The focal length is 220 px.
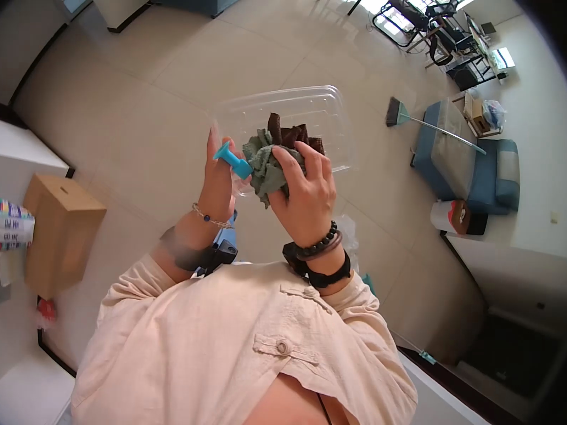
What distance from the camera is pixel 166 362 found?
5.21 inches

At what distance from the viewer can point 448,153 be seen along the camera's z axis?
113.1 centimetres

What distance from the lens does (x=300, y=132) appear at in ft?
0.891

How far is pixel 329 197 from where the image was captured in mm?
277

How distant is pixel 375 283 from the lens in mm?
1498

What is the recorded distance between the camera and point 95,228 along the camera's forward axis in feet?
2.904

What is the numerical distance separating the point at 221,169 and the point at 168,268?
0.157 meters

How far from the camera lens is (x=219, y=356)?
156mm

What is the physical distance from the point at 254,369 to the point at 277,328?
2.13 inches

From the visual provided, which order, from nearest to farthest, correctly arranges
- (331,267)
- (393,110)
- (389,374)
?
(389,374)
(331,267)
(393,110)

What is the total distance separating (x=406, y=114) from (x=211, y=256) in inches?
65.19

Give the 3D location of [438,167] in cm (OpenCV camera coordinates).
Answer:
(108.3, -32.0, 120.4)

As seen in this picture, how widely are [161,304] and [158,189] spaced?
4.341 ft

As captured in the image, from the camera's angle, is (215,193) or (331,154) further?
(331,154)

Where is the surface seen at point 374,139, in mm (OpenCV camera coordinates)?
(670, -531, 1417)

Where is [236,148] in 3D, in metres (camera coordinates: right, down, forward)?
(-0.062, -0.086, 0.277)

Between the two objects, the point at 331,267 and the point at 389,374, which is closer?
the point at 389,374

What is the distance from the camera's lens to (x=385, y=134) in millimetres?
1412

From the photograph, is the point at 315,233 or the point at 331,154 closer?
the point at 315,233

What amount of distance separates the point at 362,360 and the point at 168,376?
0.680 ft

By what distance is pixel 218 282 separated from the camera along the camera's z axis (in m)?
0.232

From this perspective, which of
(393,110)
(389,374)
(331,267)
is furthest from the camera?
(393,110)

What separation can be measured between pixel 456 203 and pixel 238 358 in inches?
67.15
